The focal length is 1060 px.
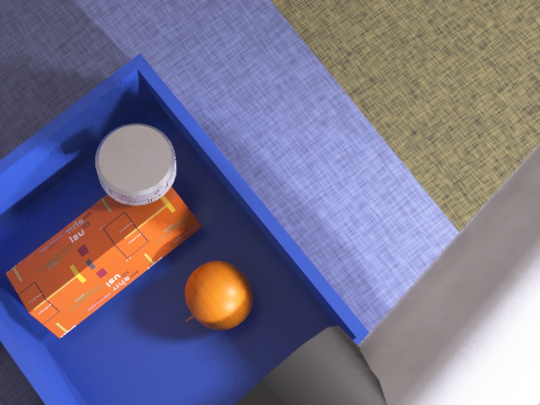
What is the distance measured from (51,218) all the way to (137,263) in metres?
0.138

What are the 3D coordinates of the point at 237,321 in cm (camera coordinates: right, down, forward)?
(-3.5, 12.8, 113.8)

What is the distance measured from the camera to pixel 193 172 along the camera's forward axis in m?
1.234

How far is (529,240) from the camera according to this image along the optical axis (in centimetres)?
49.9

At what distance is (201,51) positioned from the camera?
1.274 m

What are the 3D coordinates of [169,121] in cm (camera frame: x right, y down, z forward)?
(-12.0, -9.7, 125.3)

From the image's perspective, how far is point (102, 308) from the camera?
1.205m

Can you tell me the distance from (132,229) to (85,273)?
69 mm

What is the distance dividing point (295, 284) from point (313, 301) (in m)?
0.028

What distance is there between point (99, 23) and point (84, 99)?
0.615 feet

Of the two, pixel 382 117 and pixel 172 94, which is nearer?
pixel 172 94

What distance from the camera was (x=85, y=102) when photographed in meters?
1.143

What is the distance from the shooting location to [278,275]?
1.194 m

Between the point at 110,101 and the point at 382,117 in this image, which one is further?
the point at 382,117

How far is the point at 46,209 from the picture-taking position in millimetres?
1241

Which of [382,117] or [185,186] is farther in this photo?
[382,117]

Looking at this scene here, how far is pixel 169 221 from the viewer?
1.155 meters
